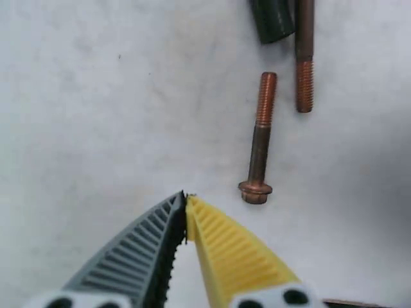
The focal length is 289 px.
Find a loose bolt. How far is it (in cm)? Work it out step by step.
Location: (259, 138)
Endpoints: (254, 203), (260, 79)
Span in pixels = sqrt((260 - 254)^2 + (203 - 79)^2) = 124 px
Actual span: about 7.4 cm
Depth = focal length * actual span / span in pixels = 289 * 7.4 / 124 = 17.2 cm
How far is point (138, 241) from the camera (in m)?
0.098
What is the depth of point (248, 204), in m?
0.188
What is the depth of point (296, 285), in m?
0.078
